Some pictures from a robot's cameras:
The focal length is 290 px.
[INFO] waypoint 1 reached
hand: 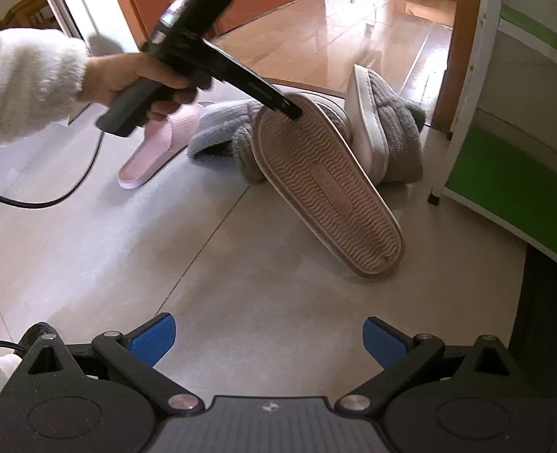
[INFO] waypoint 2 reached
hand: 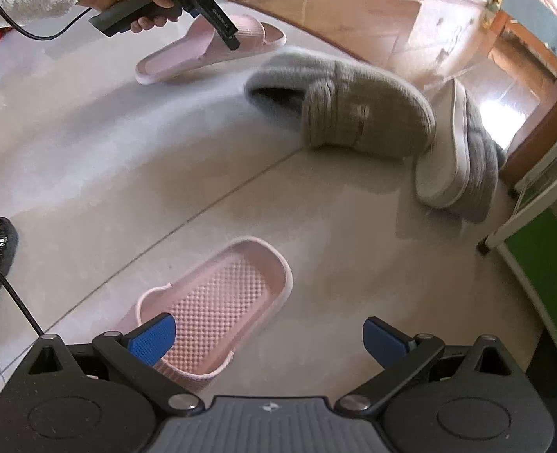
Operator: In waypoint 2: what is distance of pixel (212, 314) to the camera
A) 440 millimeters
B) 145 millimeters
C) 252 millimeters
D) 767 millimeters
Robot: C) 252 millimeters
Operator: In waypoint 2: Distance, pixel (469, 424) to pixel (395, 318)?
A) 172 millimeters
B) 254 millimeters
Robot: B) 254 millimeters
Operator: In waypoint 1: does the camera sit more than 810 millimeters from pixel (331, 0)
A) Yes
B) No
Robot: A) Yes
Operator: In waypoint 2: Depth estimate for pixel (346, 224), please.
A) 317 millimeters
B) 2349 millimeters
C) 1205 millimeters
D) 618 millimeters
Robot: A) 317 millimeters
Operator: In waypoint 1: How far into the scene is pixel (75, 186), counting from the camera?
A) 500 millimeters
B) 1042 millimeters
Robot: A) 500 millimeters
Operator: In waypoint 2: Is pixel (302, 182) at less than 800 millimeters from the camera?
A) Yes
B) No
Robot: A) Yes
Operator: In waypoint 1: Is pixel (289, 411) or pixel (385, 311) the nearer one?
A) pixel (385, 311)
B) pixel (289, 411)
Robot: B) pixel (289, 411)
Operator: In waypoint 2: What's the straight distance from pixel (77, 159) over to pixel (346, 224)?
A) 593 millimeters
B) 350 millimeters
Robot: B) 350 millimeters
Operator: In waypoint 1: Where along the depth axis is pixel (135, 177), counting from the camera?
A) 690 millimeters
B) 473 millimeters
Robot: B) 473 millimeters
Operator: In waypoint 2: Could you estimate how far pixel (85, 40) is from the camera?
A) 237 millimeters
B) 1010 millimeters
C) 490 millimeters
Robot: C) 490 millimeters
